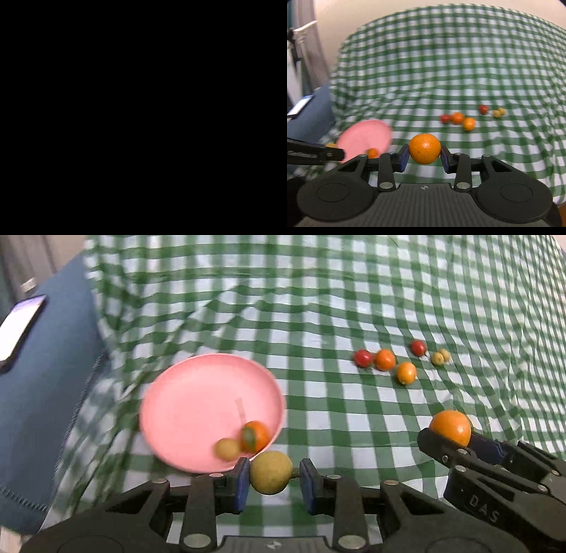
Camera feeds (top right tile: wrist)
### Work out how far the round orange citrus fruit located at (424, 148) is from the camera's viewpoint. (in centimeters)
12.8 centimeters

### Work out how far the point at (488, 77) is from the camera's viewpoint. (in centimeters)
52.1 centimeters

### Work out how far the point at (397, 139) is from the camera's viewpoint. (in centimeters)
39.3 centimeters

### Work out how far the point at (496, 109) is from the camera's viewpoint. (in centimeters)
43.4 centimeters

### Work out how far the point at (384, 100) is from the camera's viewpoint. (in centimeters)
57.5 centimeters

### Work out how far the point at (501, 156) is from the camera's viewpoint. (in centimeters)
26.6 centimeters

